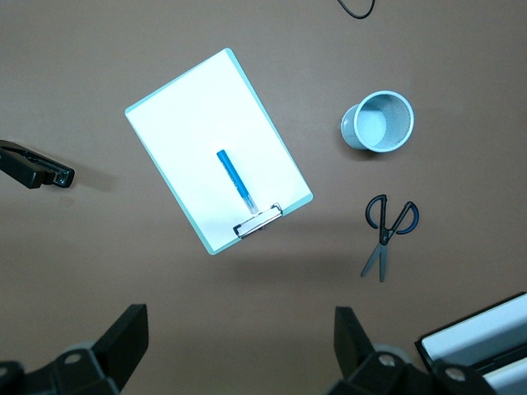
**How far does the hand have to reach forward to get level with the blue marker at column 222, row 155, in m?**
0.413m

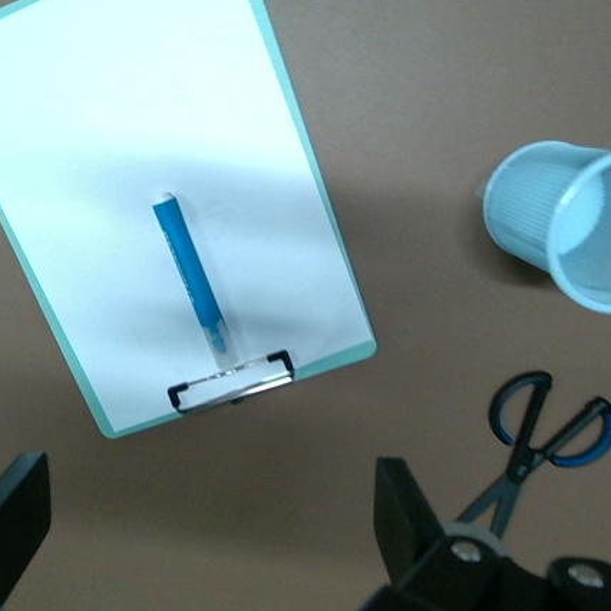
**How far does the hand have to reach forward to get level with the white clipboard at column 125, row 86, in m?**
0.222m

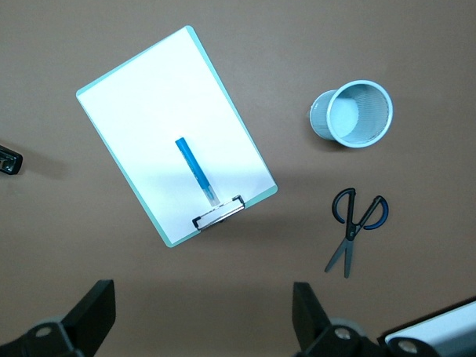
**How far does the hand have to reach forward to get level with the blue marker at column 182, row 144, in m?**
0.347m

